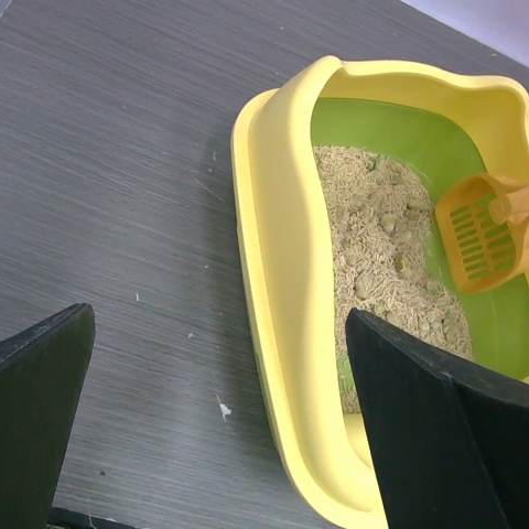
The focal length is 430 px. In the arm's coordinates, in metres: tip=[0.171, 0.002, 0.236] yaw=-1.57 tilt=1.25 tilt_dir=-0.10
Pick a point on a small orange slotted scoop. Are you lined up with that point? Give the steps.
Small orange slotted scoop: at (475, 206)
Spot straight below the gripper: (140, 376)
Gap right in the image ≈ 0.292 m
Gap up in the image ≈ 0.158 m
Image right, in the arm's axes = (cos(yaw), sin(yaw)) = (cos(-1.57), sin(-1.57)) = (0.001, -1.000)
Image up, in the arm's axes = (-sin(yaw), cos(yaw)) = (1.000, 0.001)
Move = gap right × image right + gap up × image up = 0.292 × (0.001, -1.000) + 0.158 × (1.000, 0.001) = (0.158, -0.292) m
Target = tip + move = (0.171, 0.002) + (0.158, -0.292) = (0.329, -0.290) m
Distance to move = √(0.158² + (-0.292)²) = 0.332 m
Lined up (within 0.02 m)? 0.332 ≥ 0.02, so no
